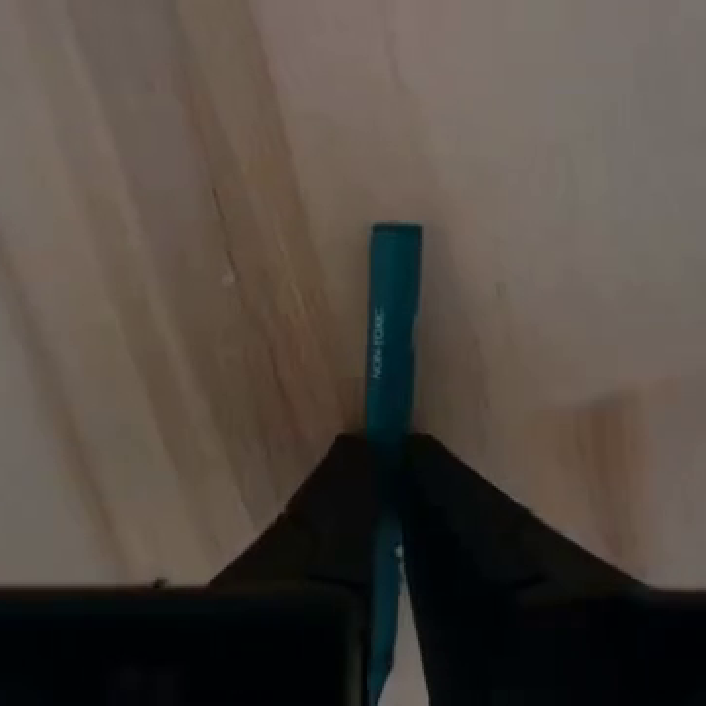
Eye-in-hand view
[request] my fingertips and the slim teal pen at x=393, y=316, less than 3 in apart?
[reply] yep
